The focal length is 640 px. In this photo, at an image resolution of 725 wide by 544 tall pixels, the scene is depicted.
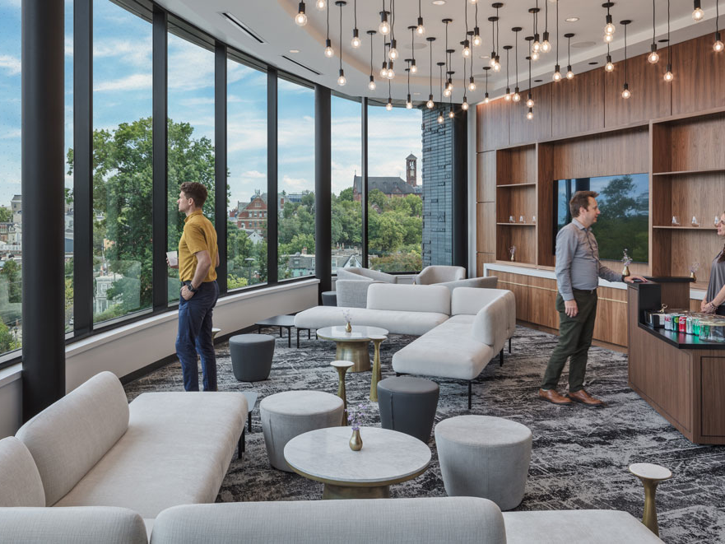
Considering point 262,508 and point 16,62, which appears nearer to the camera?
point 262,508

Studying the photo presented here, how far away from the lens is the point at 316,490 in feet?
11.6

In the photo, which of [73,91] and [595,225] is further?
[595,225]

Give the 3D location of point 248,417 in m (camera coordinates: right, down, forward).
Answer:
(-0.81, 1.03, 4.51)

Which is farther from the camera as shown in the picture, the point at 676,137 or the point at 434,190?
the point at 434,190

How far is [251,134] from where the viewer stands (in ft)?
28.3

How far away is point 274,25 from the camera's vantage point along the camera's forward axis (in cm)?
671

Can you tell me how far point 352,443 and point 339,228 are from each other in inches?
292

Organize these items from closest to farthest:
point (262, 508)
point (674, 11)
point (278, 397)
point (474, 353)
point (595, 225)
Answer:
point (262, 508) → point (278, 397) → point (474, 353) → point (674, 11) → point (595, 225)

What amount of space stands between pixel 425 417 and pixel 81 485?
228 cm

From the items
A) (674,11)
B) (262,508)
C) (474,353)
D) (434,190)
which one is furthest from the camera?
(434,190)

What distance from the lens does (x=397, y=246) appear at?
36.4 feet

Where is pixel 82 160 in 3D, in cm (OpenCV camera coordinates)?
(-239, -95, 541)

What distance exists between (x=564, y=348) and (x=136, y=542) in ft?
13.9

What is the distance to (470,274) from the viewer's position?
11.1 meters

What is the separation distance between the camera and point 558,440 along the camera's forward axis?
14.4 ft

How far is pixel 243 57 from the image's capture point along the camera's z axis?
8291mm

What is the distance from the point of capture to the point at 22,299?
4128 mm

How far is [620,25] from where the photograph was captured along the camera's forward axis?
23.0 ft

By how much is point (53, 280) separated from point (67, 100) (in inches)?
73.9

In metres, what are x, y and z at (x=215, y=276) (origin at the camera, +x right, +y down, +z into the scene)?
(-1.18, 0.03, 5.09)

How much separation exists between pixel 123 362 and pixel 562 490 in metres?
3.97

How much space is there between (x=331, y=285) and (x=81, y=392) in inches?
288
